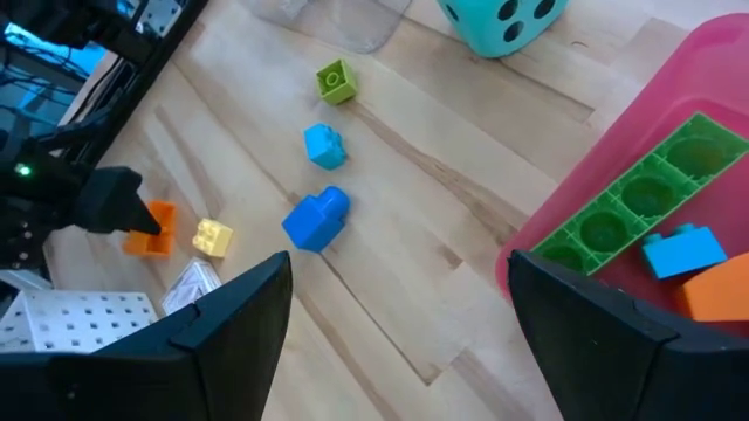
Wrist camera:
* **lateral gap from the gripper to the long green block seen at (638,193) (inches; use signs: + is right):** 5.8
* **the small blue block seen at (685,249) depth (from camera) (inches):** 7.9
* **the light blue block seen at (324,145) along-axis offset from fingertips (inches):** 9.5
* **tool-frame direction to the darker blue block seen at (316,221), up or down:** down
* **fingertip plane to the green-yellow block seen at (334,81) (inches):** 11.8
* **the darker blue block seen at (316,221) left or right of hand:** left
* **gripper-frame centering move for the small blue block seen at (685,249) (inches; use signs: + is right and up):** (6.2, -1.4)
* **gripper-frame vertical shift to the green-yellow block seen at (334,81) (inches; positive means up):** 1.6
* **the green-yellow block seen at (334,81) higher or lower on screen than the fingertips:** higher
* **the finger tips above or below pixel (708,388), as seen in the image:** above
